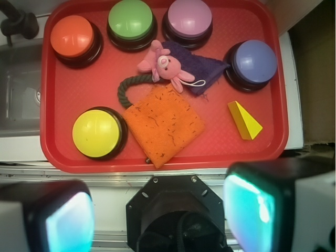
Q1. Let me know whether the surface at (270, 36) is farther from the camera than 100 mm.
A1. yes

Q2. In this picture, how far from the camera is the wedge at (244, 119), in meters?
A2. It's roughly 0.264 m from the lens.

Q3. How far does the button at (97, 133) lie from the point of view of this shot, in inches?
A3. The button at (97, 133) sits about 10.1 in away.

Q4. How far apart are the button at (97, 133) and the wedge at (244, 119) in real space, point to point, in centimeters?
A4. 22.3 cm

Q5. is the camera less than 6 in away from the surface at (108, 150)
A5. no

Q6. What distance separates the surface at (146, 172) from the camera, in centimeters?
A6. The surface at (146, 172) sits about 28.5 cm away.

